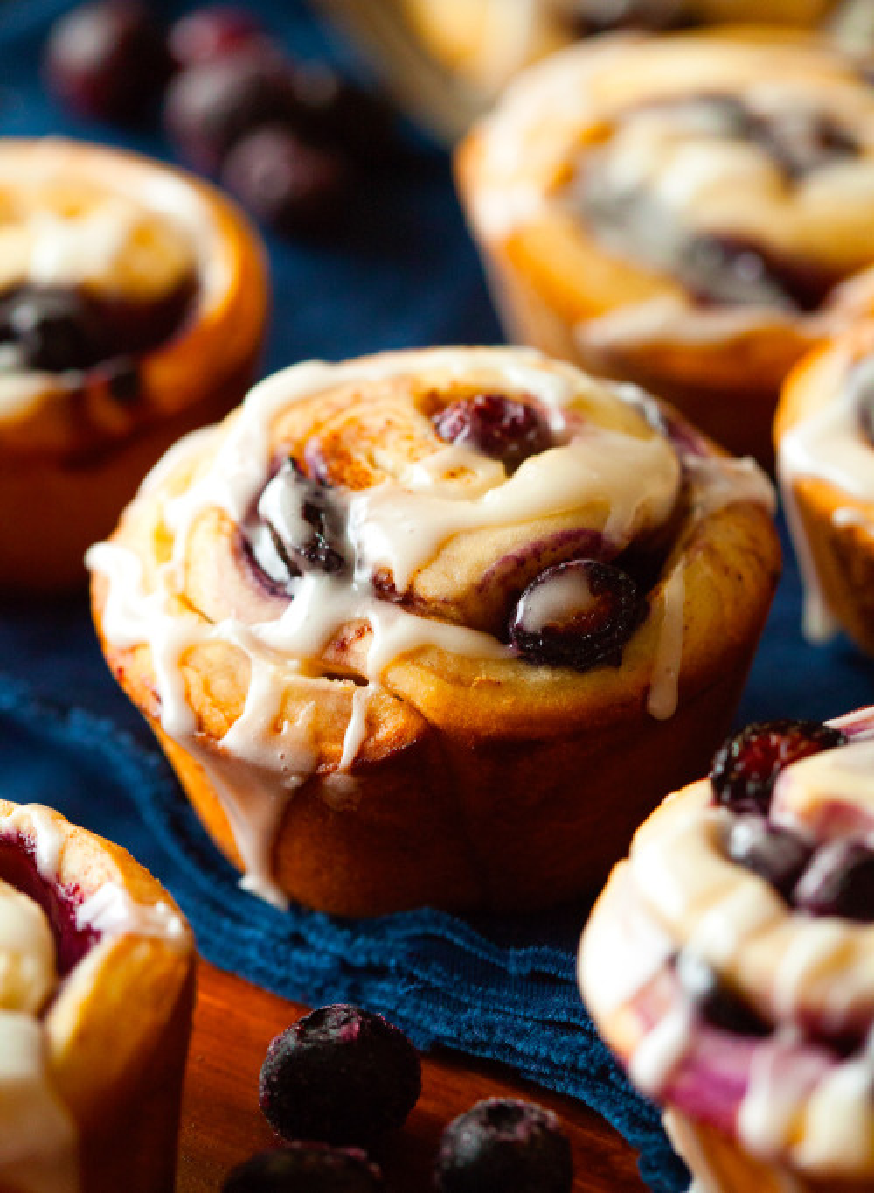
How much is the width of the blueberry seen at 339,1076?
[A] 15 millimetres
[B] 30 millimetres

A

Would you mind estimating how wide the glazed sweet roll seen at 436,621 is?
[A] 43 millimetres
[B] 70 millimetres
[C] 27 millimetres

B

